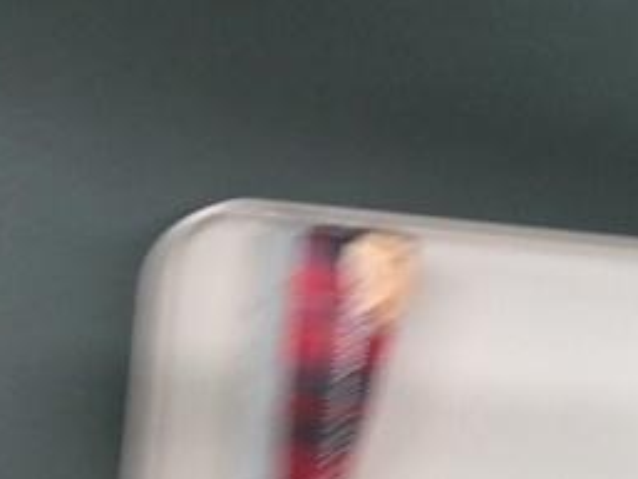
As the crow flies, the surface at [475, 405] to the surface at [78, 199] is 196 millimeters.
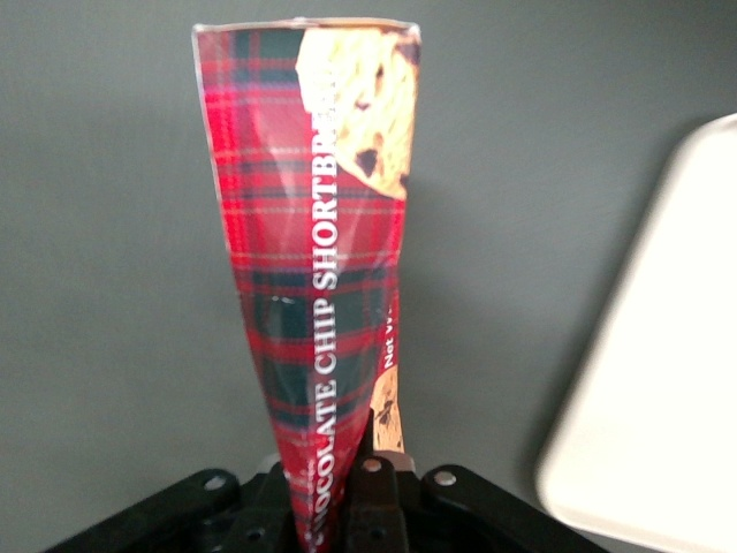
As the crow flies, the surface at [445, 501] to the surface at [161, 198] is 209 millimeters.
